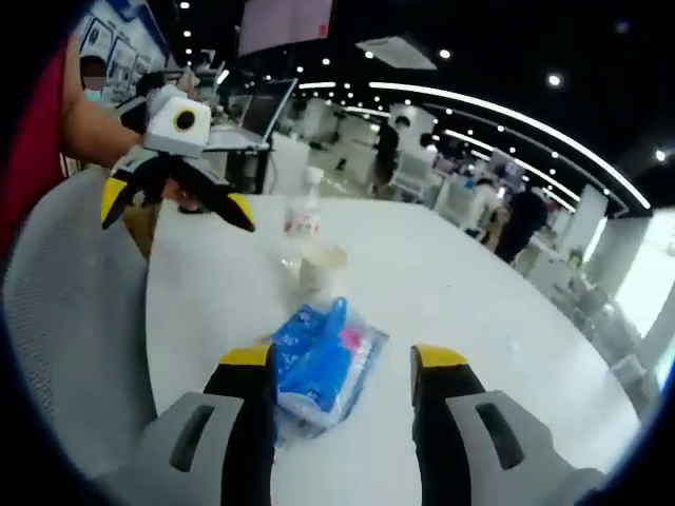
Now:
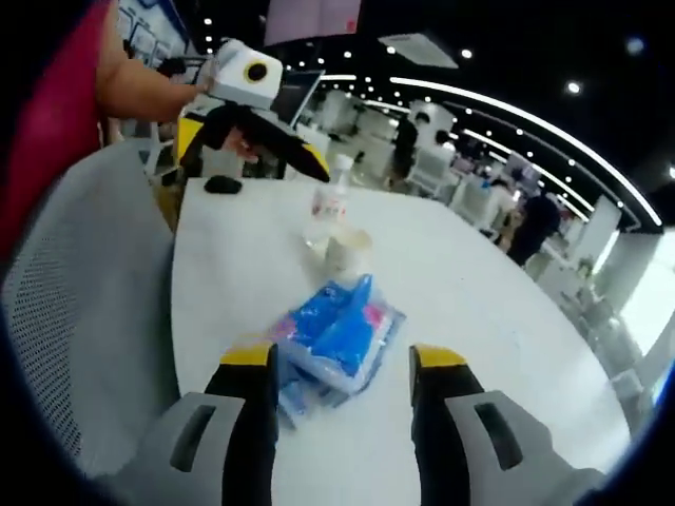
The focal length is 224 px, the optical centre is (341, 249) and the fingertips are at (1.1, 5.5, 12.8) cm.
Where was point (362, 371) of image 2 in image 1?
[339, 402]
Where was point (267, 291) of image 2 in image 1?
[240, 317]
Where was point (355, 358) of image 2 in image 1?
[332, 389]
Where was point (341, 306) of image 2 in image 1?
[315, 332]
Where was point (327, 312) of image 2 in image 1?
[301, 340]
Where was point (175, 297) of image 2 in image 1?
[149, 325]
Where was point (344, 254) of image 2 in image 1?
[317, 275]
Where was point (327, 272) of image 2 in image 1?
[301, 294]
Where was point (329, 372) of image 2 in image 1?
[301, 409]
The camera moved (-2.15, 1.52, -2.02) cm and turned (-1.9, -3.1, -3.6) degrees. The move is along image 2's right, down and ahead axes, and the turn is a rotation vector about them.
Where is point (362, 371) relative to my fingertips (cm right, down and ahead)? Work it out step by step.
In image 1: (339, 402)
Lens distortion: too large to triangulate
Depth ≈ 19.1 cm
Right of the camera ≈ 2.0 cm
Down from the camera ≈ 11.7 cm
Offset = (right, down, depth) - fingertips = (2.0, 11.7, 19.1) - (1.1, 5.5, 12.8) = (0.9, 6.2, 6.3) cm
Between the fingers? no
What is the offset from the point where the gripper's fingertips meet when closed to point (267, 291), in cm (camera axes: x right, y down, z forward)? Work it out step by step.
In image 1: (240, 317)
Lens distortion: too large to triangulate
Depth ≈ 30.1 cm
Right of the camera ≈ -10.5 cm
Down from the camera ≈ 5.9 cm
Offset = (right, down, depth) - fingertips = (-10.5, 5.9, 30.1) - (1.1, 5.5, 12.8) = (-11.6, 0.4, 17.3) cm
Between the fingers? no
